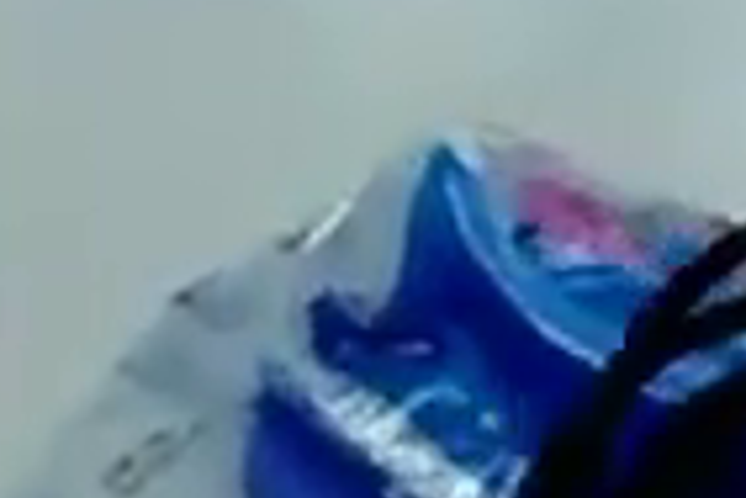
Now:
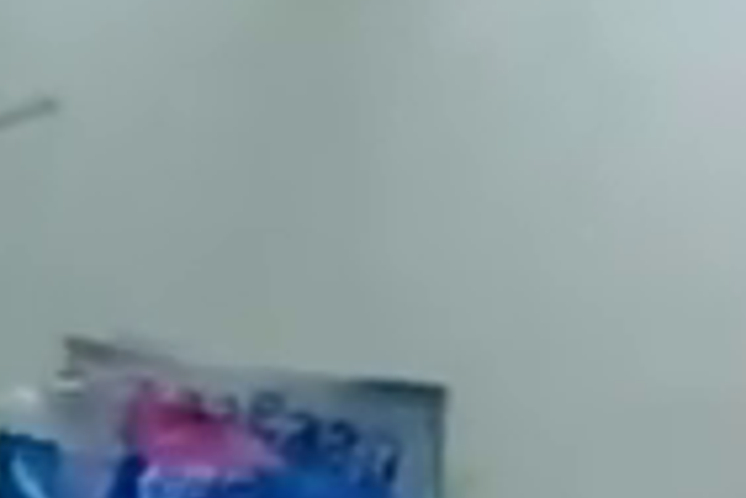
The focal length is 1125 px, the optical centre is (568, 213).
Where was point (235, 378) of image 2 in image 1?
[618, 192]
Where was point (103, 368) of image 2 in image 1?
[510, 147]
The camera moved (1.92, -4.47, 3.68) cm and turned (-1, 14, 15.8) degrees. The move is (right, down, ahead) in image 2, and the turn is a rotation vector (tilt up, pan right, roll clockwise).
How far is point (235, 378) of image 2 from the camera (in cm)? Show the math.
Match in image 1: (618, 192)
Lens distortion: too large to triangulate
Estimated depth ≈ 26.3 cm
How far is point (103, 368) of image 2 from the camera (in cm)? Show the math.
Match in image 1: (510, 147)
Lens distortion: too large to triangulate
Estimated depth ≈ 26.3 cm
